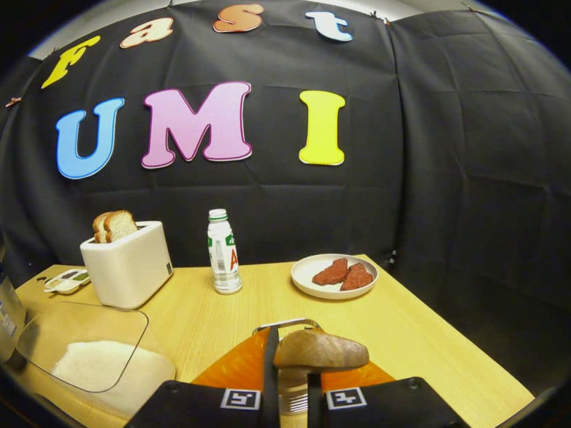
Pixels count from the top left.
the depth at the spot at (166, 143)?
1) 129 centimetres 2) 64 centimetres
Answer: 2)
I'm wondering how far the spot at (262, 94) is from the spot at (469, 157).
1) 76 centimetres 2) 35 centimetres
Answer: 1)
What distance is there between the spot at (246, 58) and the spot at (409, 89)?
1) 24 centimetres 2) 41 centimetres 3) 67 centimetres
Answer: 3)
